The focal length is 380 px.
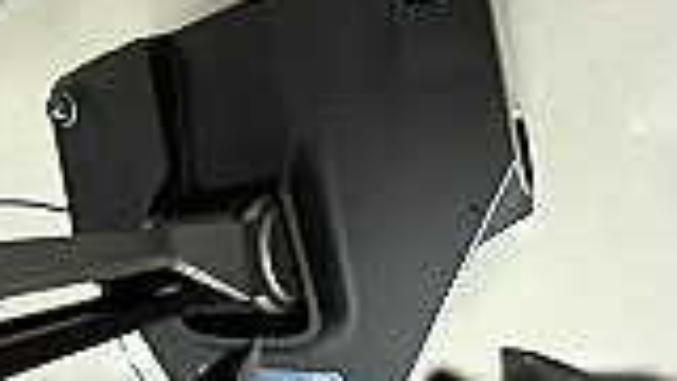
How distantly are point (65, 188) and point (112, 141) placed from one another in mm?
137

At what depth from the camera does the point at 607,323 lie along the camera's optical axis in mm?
637

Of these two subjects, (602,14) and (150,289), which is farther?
(602,14)

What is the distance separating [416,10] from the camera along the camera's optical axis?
0.374 m

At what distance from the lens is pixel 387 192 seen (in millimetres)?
395

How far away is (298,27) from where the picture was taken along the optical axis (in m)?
0.418

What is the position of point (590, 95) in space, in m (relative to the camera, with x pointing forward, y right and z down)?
(0.578, 0.378, -0.143)

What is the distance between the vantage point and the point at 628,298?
2.032 feet

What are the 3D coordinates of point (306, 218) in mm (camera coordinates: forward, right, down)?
(406, -34, 29)

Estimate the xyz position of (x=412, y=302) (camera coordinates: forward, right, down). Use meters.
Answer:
(0.392, 0.076, 0.115)

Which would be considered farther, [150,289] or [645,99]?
[645,99]

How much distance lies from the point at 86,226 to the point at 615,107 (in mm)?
821

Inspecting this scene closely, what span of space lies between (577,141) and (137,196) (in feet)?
2.169

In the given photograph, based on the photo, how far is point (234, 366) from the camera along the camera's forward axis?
0.109 m

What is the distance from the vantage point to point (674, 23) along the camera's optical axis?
53.1 centimetres

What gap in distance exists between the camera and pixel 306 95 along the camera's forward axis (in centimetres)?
41.8

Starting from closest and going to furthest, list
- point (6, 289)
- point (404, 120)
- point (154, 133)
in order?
point (6, 289)
point (404, 120)
point (154, 133)

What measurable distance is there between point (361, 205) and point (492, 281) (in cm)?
39.9

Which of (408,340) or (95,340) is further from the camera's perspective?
(408,340)

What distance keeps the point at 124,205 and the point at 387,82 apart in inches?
16.18

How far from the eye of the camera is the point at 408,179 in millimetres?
388

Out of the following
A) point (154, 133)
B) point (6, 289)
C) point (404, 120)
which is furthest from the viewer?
point (154, 133)

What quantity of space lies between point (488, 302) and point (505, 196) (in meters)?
0.394
